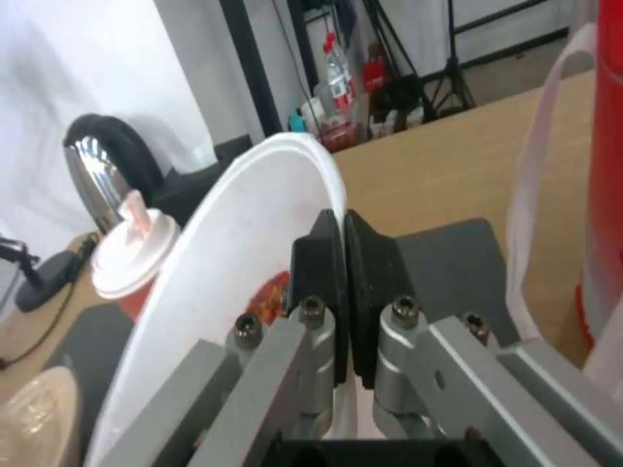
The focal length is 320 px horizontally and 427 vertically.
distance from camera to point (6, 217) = 98.8 cm
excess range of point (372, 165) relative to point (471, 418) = 56.3 cm
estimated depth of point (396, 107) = 211.0 cm
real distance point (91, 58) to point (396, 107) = 179.9 cm
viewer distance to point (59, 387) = 43.9 cm
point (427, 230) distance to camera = 46.7 cm
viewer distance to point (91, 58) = 68.2 cm
